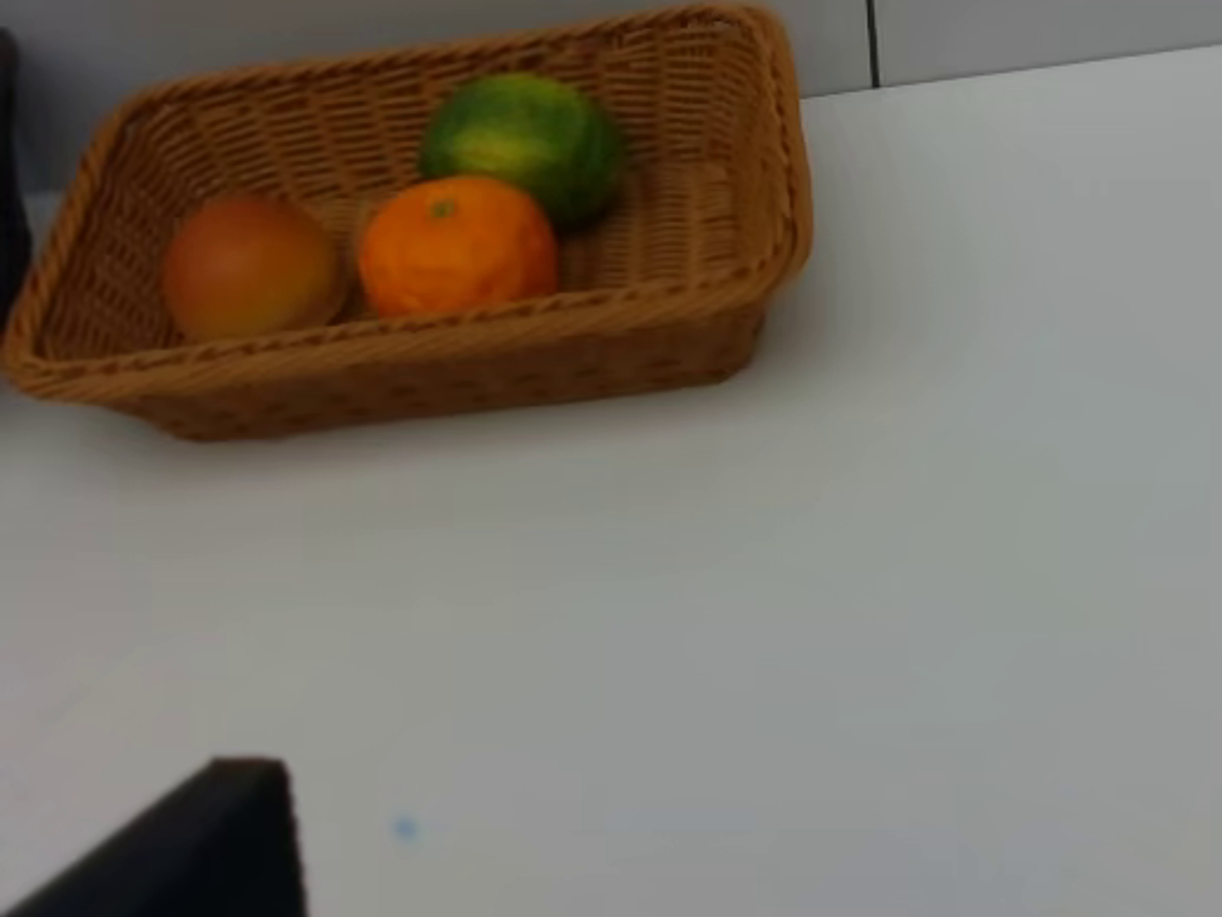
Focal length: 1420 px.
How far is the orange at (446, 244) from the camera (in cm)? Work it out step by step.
True size ~ 7.2 cm
Opposite edges: (360, 255), (552, 231)
Apparent size = sqrt((552 - 360)**2 + (255 - 231)**2) = 193 px
Depth = focal length * true size / apparent size = 1420 * 7.2 / 193 = 53.0 cm
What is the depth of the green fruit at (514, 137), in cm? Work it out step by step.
True size ~ 7.6 cm
Opposite edges: (441, 111), (621, 176)
Apparent size = sqrt((621 - 441)**2 + (176 - 111)**2) = 191 px
Depth = focal length * true size / apparent size = 1420 * 7.6 / 191 = 56.5 cm
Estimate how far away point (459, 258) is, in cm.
51.7
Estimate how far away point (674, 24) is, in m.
0.599
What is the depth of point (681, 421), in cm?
53.9
